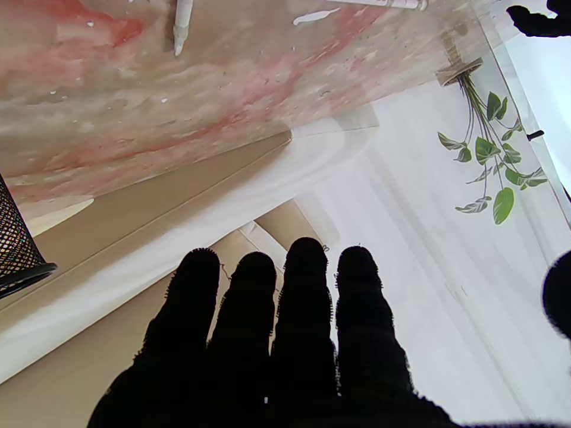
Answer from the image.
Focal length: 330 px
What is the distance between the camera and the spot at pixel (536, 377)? 78.3 cm or so.
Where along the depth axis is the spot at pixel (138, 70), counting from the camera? 23.0 cm, roughly.
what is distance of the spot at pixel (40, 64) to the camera About 18.2 cm from the camera.
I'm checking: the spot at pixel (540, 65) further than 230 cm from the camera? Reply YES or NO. NO
